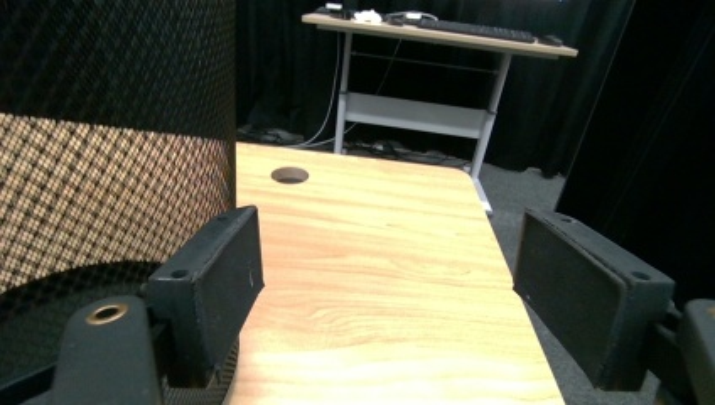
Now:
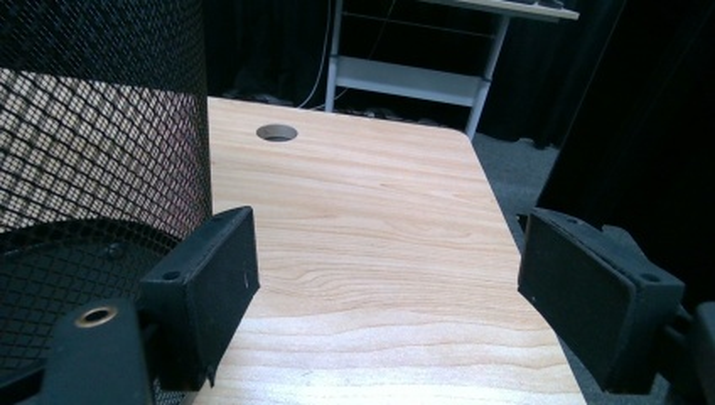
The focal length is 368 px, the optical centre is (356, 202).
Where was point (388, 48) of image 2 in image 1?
[395, 84]
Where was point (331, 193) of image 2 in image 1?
[340, 233]
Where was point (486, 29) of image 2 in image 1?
[489, 65]
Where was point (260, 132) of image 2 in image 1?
[274, 175]
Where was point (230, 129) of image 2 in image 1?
[246, 172]
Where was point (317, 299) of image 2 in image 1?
[328, 335]
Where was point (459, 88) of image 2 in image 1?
[465, 121]
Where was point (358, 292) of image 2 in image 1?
[365, 328]
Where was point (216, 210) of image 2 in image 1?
hidden
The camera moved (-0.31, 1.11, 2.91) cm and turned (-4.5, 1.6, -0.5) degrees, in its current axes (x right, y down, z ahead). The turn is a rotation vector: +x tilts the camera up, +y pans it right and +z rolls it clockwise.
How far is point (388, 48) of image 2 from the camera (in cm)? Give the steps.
Same point in image 1: (395, 84)
Lens distortion: small
Without the rotation = (395, 84) rotated by (4.5, -1.6, 0.5) degrees = (387, 52)
Shift in y = 52 - 48 = 4 px, too small to triangulate
Depth: about 184.7 cm
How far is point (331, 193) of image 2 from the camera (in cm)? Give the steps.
Same point in image 1: (340, 233)
Lens distortion: small
Without the rotation = (340, 233) rotated by (4.5, -1.6, 0.5) degrees = (330, 204)
Shift in y = 204 - 193 = 11 px
Pixels from centre = 204 - 202 = 2 px
Depth = (focal length * move down - pixels from centre * move ahead) / shift = (368 * 1.11 - 2 * 2.91) / 11 = (408.48 - 5.82) / 11 = 402.66 / 11 = 36.6 cm
